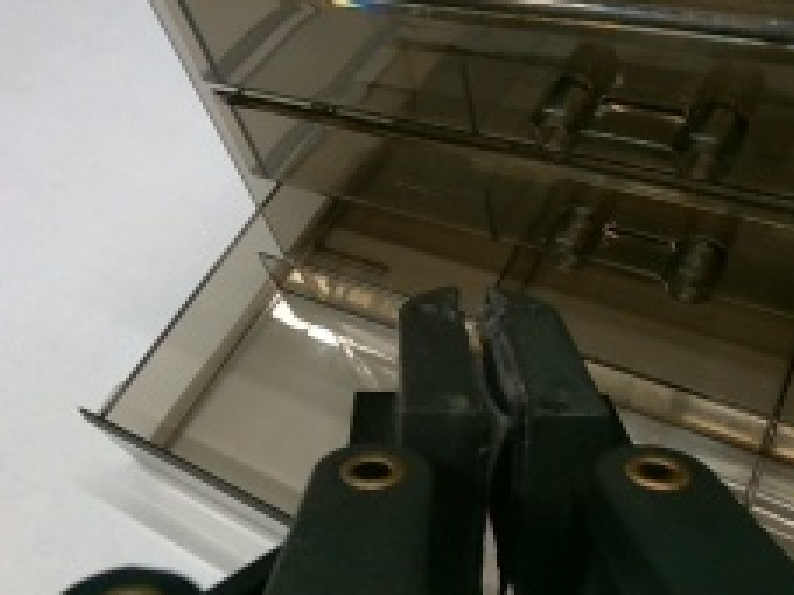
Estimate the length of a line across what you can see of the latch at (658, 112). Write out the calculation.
Physical size ≈ 3.3 cm
Edges: (543, 95), (744, 126)
Size in pixels = √((744 - 543)² + (126 - 95)²) = 203 px
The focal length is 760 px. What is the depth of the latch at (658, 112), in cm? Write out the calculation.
Distance = focal length × physical size / size in pixels = 760 × 3.3 / 203 = 12.4 cm
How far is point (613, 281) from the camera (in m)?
0.215
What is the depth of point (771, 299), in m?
0.154
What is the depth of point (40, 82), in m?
0.353
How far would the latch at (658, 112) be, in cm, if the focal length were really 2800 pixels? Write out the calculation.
Distance = focal length × physical size / size in pixels = 2800 × 3.3 / 203 = 45.5 cm
